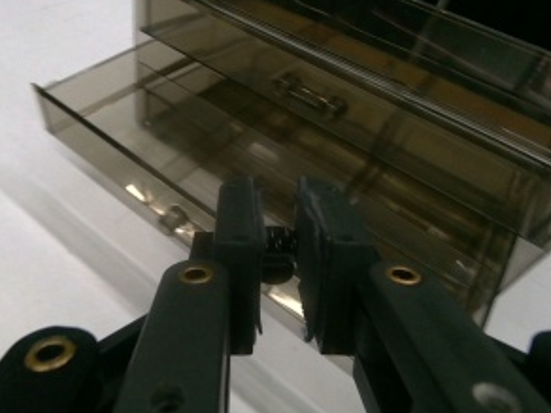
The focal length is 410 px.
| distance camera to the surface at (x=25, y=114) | 10 in. |
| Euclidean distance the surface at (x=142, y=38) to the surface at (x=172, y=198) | 5 in. |
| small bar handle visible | Yes. |
